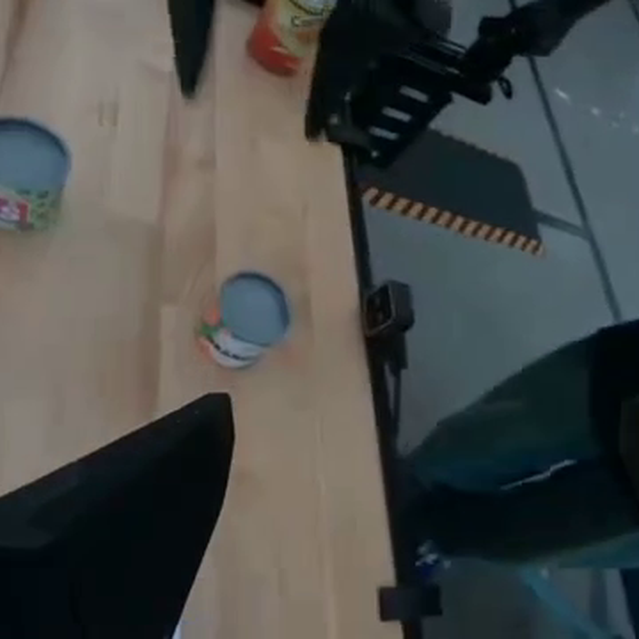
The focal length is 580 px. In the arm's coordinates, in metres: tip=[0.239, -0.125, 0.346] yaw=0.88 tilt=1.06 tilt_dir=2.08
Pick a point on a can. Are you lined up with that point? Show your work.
Can: pixel (18, 153)
Spot straight below the gripper: (97, 626)
Gap right in the picture ~ -0.140 m
Gap up in the picture ~ 0.287 m
Picture right, in the arm's axes = (cos(yaw), sin(yaw)) = (cos(0.88), sin(0.88)) = (0.637, 0.771)
Picture up, in the arm's axes = (-sin(yaw), cos(yaw)) = (-0.771, 0.637)
Move = gap right * picture right + gap up * picture up = -0.140 * (0.637, 0.771) + 0.287 * (-0.771, 0.637) = (-0.310, 0.075) m
New position = tip + move = (0.239, -0.125) + (-0.310, 0.075) = (-0.071, -0.050) m
Distance to move = sqrt((-0.310)**2 + 0.075**2) = 0.319 m
Lined up (within 0.02 m)? 0.319 >= 0.02, so no
